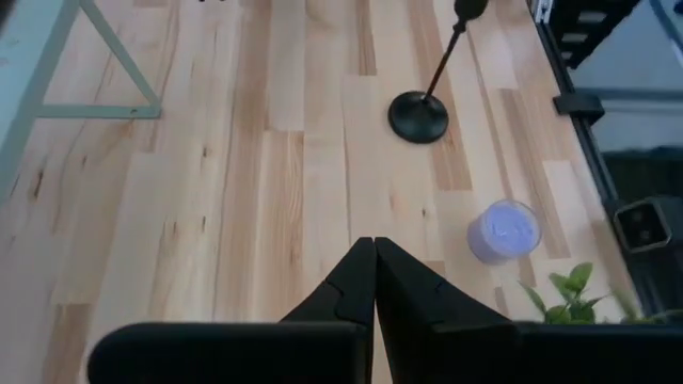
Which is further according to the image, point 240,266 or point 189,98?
point 189,98

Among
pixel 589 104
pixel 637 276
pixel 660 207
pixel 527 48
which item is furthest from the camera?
pixel 527 48

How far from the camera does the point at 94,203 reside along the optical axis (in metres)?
0.330

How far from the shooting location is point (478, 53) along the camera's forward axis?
451 millimetres

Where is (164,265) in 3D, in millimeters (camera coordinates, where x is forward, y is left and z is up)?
(310, 161, -62)

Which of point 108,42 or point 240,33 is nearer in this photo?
point 108,42

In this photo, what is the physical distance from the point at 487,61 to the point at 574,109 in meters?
0.121

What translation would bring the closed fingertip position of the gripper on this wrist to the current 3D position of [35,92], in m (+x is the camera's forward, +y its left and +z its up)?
(0.095, 0.194, 0.081)

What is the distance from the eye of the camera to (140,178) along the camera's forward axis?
344 mm

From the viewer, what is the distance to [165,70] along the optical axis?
403 mm

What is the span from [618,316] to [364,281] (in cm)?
36.4

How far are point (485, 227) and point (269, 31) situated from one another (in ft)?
1.153

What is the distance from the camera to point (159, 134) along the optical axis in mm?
366

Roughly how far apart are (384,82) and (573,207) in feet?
0.825

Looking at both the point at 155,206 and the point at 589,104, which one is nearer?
the point at 155,206

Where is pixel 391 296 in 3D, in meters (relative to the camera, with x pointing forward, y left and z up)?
(0.081, -0.011, -0.023)

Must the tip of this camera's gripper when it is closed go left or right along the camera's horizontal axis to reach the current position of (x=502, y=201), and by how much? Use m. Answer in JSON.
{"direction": "right", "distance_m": 0.138}

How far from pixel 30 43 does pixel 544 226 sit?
44.2cm

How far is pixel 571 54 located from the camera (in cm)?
66.4

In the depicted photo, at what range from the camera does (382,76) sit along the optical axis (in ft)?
1.385

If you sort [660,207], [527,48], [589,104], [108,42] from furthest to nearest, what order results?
[527,48], [589,104], [660,207], [108,42]

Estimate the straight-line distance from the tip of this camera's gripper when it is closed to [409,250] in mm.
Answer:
232

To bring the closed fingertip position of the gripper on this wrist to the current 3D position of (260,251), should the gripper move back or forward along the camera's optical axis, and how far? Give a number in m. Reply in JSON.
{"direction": "forward", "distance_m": 0.212}

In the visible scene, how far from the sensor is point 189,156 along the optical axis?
14.11 inches

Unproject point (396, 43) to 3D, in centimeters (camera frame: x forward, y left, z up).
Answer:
(44.7, -6.8, 19.8)

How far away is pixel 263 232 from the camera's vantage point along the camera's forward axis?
12.97 inches

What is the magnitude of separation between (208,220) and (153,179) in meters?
0.074
